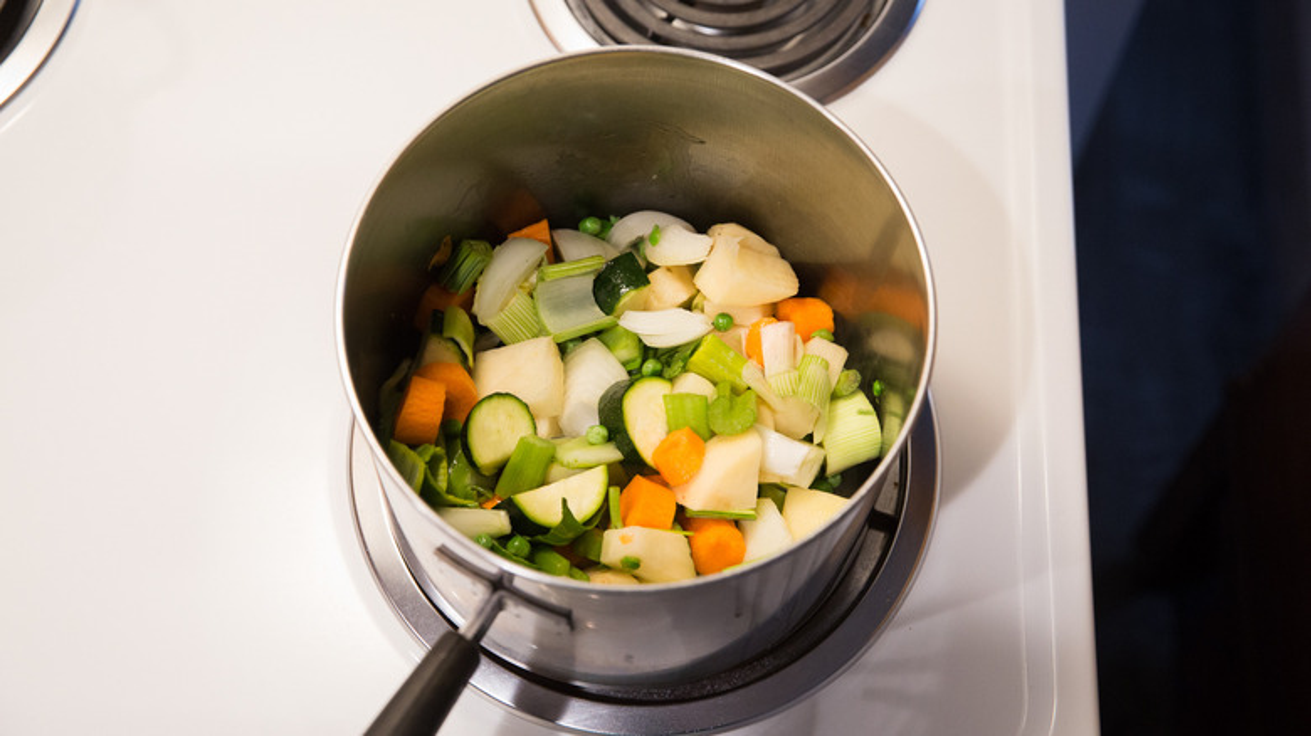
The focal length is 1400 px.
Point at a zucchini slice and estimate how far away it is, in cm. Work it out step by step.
Position in the image: (568, 494)
Edge pixels: (520, 509), (607, 484)
Apparent size = sqrt((607 - 520)**2 + (509 - 484)**2) = 91 px
True size ~ 3.5 cm
Distance from the camera = focal length * true size / apparent size = 1400 * 3.5 / 91 = 53.8 cm
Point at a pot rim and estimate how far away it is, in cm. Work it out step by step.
Position in the image: (701, 580)
Edge pixels: (338, 358), (933, 303)
Apparent size = sqrt((933 - 338)**2 + (358 - 303)**2) = 598 px
True size ~ 19.1 cm
Distance from the camera = focal length * true size / apparent size = 1400 * 19.1 / 598 = 44.7 cm
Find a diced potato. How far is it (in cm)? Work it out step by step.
Position in the image: (745, 273)
Edge pixels: (701, 266), (799, 283)
Apparent size = sqrt((799 - 701)**2 + (283 - 266)**2) = 99 px
True size ~ 4.1 cm
Distance from the camera = focal length * true size / apparent size = 1400 * 4.1 / 99 = 58.0 cm
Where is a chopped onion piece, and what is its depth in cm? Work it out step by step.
Position in the image: (666, 326)
Edge pixels: (619, 323), (710, 328)
Apparent size = sqrt((710 - 619)**2 + (328 - 323)**2) = 91 px
True size ~ 3.8 cm
Distance from the camera = focal length * true size / apparent size = 1400 * 3.8 / 91 = 58.5 cm
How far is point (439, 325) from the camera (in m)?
0.583
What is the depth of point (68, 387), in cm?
57.4
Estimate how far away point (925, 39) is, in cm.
62.8
